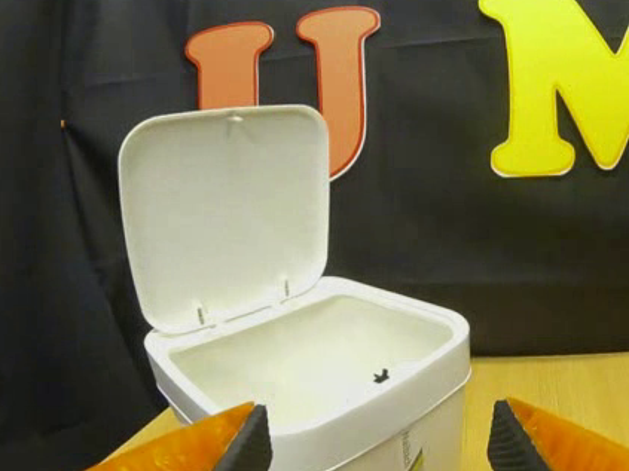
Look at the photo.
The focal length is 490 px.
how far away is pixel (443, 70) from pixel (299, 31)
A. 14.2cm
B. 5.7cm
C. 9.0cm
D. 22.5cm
D
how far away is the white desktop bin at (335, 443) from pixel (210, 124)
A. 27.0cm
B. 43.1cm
A
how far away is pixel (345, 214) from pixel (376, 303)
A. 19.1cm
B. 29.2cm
B
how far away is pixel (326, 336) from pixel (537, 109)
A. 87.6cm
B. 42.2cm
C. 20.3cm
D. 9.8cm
B
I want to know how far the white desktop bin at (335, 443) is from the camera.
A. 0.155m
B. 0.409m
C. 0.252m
C
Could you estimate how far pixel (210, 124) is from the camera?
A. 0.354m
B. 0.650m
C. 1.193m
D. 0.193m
A
